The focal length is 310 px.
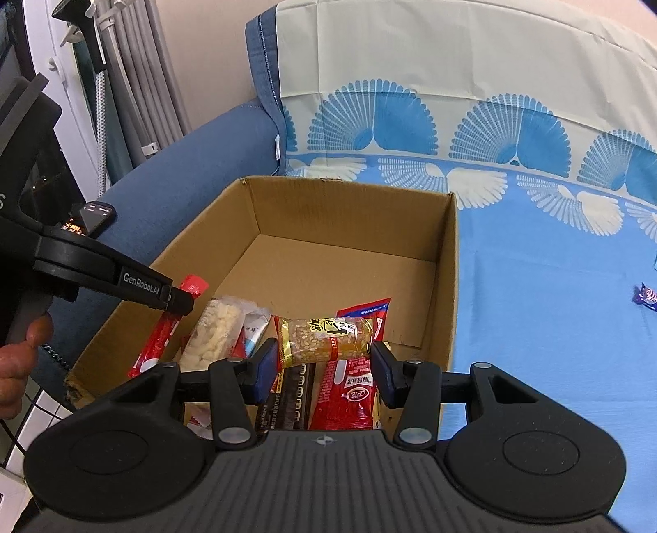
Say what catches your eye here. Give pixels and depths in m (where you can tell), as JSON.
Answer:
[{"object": "red packet", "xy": [349, 393], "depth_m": 0.238}, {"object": "golden nut bar", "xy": [325, 338], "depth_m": 0.143}, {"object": "pale rice-cracker pack", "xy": [214, 332], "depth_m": 0.279}, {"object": "purple wrapped candy", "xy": [647, 297]}, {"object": "open cardboard box", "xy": [353, 205], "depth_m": 0.365}]

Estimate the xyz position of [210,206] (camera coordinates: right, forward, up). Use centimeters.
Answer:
(-13.9, 34.7, 8.2)

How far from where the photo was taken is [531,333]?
1.010ft

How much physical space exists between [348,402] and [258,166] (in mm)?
464

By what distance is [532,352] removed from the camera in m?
0.290

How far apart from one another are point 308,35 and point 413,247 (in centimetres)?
49.6

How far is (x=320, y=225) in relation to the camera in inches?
15.98

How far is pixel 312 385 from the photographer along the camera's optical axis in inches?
10.64

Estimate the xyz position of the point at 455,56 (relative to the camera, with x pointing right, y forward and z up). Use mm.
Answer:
(247, 436, 413)

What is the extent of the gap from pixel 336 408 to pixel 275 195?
280 mm

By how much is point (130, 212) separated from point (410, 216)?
0.349m

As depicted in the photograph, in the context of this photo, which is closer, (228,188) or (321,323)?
(321,323)

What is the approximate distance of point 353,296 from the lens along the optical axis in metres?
0.358

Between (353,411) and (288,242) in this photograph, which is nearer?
(353,411)

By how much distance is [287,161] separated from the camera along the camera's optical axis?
650mm

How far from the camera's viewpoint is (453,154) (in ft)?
1.809

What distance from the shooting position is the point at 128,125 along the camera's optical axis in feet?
2.123

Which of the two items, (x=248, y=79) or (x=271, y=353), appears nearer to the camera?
(x=271, y=353)
